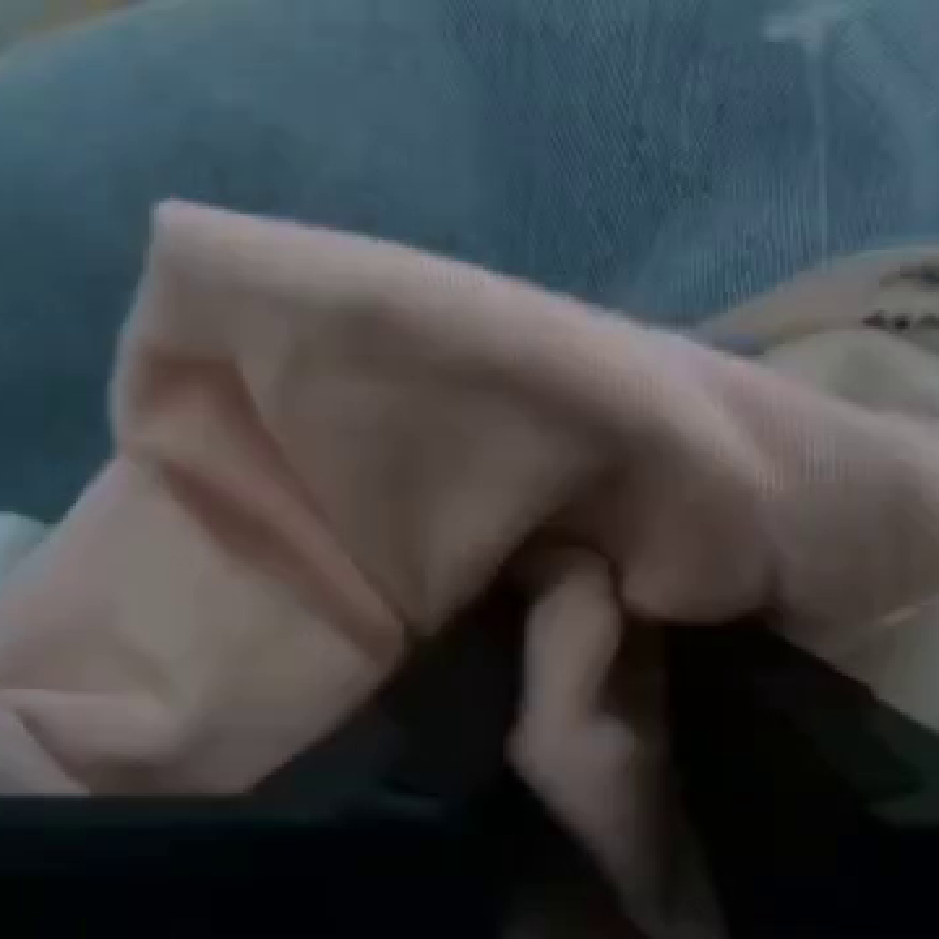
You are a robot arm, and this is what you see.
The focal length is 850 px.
<question>What move in the gripper's own frame would carry the fingertips to the pink garment at pixel (408, 431)?</question>
<answer>left 0.022 m, up 0.028 m and back 0.009 m</answer>
